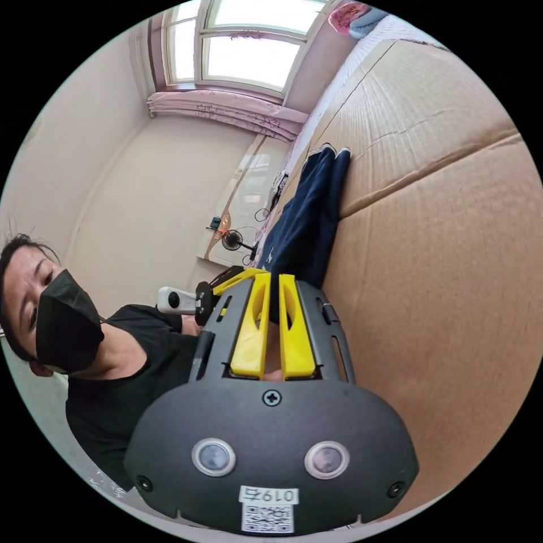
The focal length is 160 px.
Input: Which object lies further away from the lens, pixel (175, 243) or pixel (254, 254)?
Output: pixel (175, 243)
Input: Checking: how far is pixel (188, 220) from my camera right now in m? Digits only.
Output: 1.50
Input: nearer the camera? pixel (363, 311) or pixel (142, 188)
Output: pixel (363, 311)
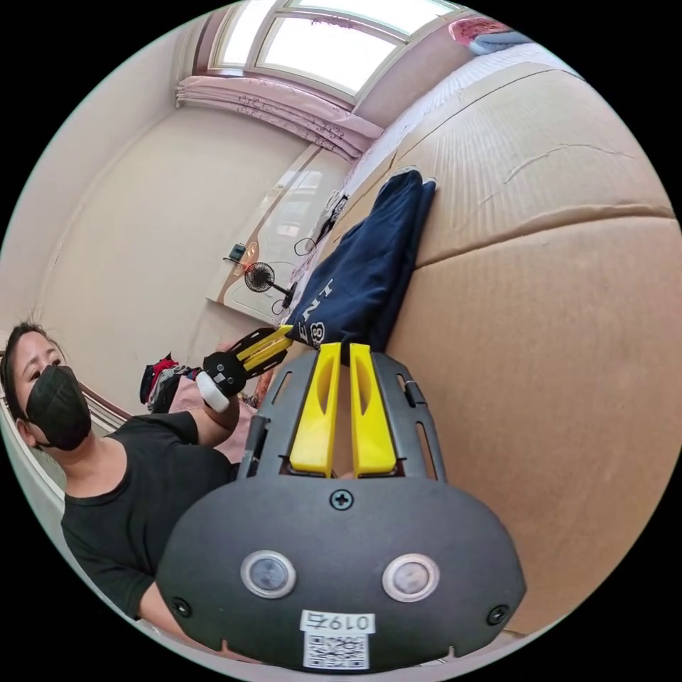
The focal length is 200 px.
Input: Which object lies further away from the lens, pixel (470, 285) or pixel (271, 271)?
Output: pixel (271, 271)
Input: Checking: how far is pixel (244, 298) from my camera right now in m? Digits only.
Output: 1.21
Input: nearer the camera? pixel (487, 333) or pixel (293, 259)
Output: pixel (487, 333)
